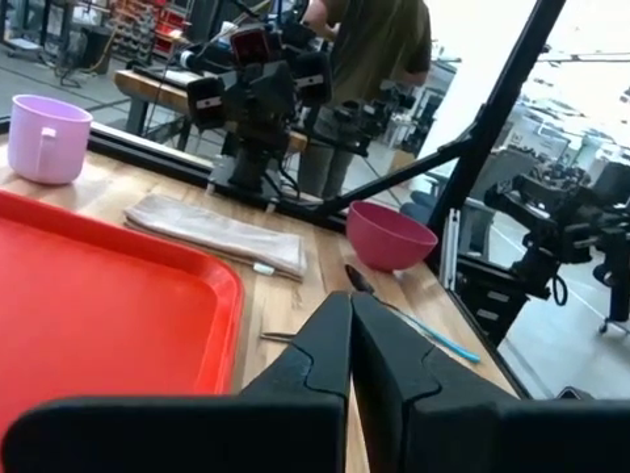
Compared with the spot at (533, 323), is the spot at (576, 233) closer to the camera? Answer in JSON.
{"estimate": true}
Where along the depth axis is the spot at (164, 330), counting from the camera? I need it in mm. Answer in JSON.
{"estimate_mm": 371}
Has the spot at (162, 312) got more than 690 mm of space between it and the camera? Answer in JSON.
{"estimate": false}
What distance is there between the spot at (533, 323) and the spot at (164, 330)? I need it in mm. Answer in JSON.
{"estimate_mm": 3452}
